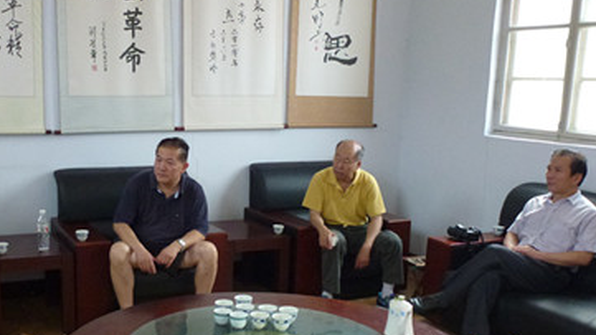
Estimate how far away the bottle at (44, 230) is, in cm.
377.0
